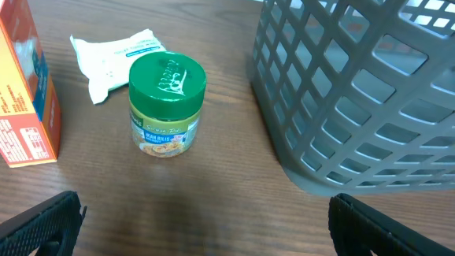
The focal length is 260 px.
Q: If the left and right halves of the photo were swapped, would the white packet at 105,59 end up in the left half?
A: no
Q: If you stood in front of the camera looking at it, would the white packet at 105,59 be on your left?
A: no
